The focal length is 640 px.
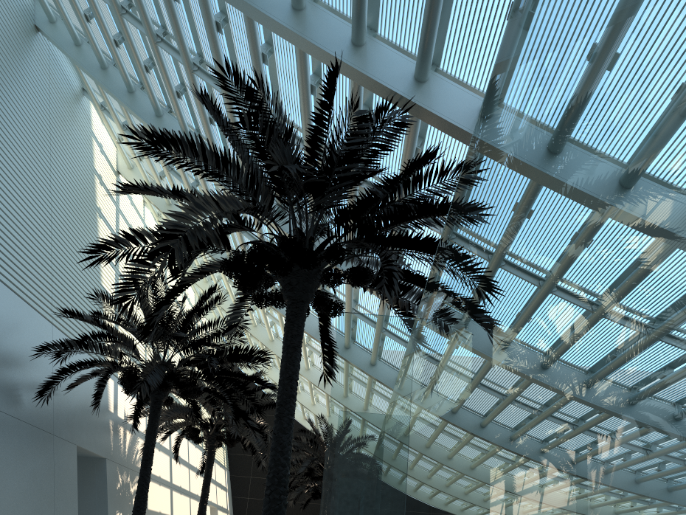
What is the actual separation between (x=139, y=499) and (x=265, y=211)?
784 centimetres

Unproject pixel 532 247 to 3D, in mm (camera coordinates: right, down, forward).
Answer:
(412, -20, 1419)

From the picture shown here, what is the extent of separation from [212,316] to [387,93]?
2607cm

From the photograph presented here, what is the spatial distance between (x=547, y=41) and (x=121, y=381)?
12.8 meters

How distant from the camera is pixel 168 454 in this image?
74.4ft

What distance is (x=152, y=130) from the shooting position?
26.0ft

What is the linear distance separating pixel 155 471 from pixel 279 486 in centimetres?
1547

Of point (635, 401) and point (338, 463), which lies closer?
point (635, 401)

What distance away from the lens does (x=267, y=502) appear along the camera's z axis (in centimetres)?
674

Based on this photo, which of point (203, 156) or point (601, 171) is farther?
point (203, 156)

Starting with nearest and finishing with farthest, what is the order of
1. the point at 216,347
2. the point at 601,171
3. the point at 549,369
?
the point at 601,171 → the point at 549,369 → the point at 216,347

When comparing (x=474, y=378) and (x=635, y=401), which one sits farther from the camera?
(x=474, y=378)

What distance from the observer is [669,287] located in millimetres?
758

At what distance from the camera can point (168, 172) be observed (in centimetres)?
1909

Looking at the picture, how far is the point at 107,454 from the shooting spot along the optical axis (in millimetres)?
16348

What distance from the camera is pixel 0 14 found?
1503 cm

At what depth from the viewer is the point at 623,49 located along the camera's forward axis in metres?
1.03

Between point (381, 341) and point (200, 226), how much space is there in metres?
3.06

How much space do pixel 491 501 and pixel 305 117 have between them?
995 cm

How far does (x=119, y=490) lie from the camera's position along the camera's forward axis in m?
16.8

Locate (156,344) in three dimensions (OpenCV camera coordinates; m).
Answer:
(-3.68, 1.71, 12.68)

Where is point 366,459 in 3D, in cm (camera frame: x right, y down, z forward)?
(14, 121, 375)

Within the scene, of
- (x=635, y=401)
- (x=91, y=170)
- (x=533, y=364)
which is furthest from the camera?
(x=91, y=170)
